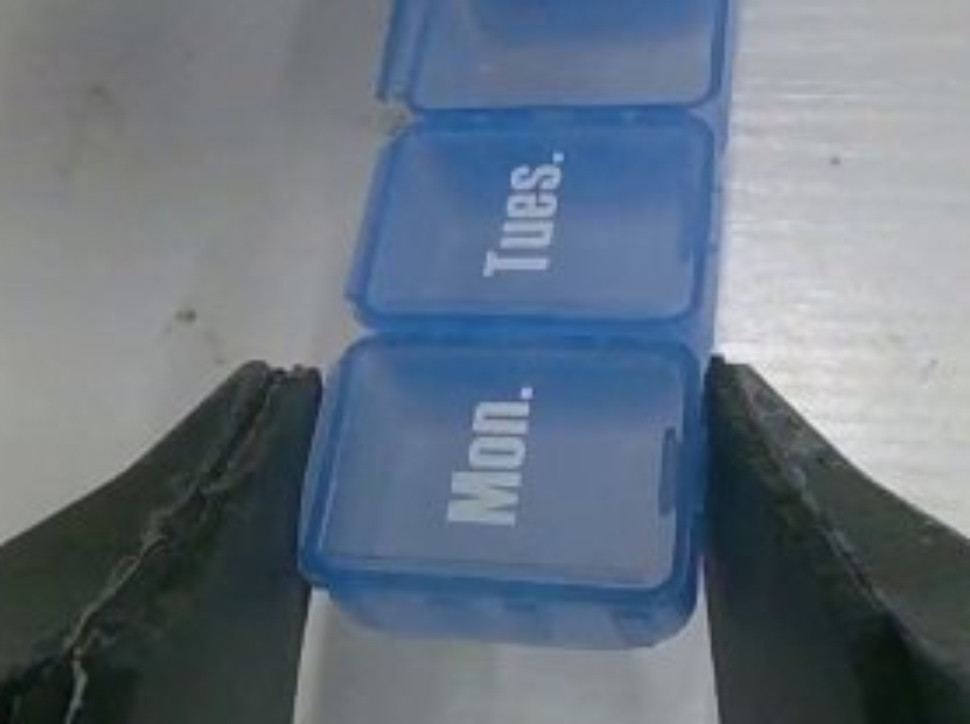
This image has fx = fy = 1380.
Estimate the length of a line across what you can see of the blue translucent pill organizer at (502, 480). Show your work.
True size ≈ 4.1 cm
Edge pixels: (383, 75), (725, 99)
Apparent size = √((725 − 383)² + (99 − 75)²) = 343 px
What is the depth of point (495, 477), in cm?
13.4
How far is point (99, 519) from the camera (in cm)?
9.8
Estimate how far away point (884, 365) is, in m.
0.188
